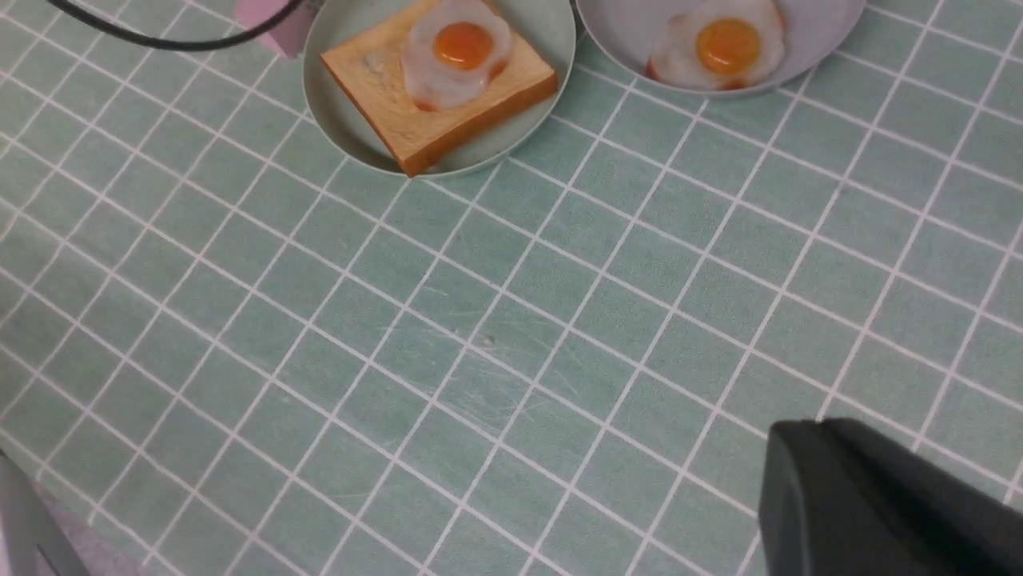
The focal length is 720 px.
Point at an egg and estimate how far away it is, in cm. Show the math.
Position in the image: (719, 46)
Edge pixels: (654, 45), (784, 45)
Apparent size = 784 − 654 = 130 px
Real size ≈ 8.1 cm
Distance = focal length × real size / apparent size = 720 × 8.1 / 130 = 44.9 cm
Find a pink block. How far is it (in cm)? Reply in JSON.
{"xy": [285, 38], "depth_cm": 51.7}
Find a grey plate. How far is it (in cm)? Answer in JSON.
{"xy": [808, 41], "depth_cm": 46.5}
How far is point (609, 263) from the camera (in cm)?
44.5
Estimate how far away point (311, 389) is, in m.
0.449
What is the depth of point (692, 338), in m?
0.423
